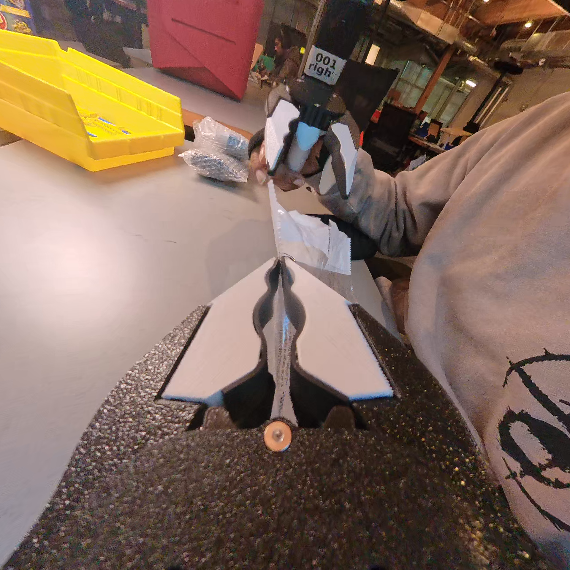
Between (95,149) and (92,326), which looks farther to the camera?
(95,149)

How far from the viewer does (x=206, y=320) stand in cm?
8.9

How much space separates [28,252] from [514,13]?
7446 mm

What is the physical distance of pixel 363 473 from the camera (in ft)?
0.15

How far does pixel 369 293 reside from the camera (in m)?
0.37

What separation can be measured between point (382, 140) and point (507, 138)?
3.48m

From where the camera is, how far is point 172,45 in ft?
2.48

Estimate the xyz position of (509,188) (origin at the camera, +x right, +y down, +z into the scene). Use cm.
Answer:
(26.1, -11.2, 27.7)

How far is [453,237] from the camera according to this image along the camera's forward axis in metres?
0.31

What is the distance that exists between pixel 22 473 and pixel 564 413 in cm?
37.0

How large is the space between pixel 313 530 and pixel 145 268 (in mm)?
287

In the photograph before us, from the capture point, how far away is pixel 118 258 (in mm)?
266

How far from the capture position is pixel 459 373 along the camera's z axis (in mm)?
259

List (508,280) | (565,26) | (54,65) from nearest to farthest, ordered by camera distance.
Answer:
(508,280) < (54,65) < (565,26)

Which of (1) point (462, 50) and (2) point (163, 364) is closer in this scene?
(2) point (163, 364)

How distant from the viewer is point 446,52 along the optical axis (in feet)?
16.09

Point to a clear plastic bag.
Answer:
(303, 237)

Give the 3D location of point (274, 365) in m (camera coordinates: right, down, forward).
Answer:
(-0.010, 0.078, 0.232)
